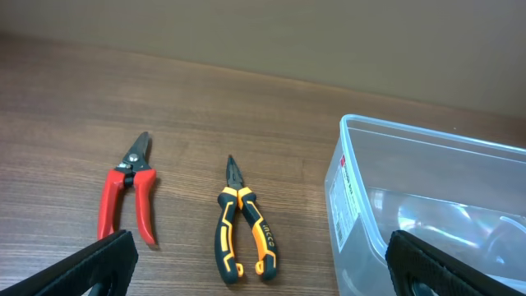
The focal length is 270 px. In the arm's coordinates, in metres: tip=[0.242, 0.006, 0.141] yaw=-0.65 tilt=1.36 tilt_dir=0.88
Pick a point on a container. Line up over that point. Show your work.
Container: at (426, 182)
Spot straight below the gripper: below the picture
Offset right in the picture ≈ 0.240 m
Offset up in the picture ≈ 0.193 m
Picture right, in the arm's axes = (cos(yaw), sin(yaw)) = (cos(-0.65), sin(-0.65)) = (0.796, -0.605)
Picture up, in the arm's axes = (-sin(yaw), cos(yaw)) = (0.605, 0.796)
Move = offset right × picture right + offset up × picture up = 0.240 × (0.796, -0.605) + 0.193 × (0.605, 0.796) = (0.308, 0.008) m
Target = tip + move = (0.242, 0.006) + (0.308, 0.008) = (0.550, 0.014) m
Distance to move = √(0.308² + 0.008²) = 0.308 m
Lined up to begin with (within 0.02 m)? 0.308 ≥ 0.02, so no
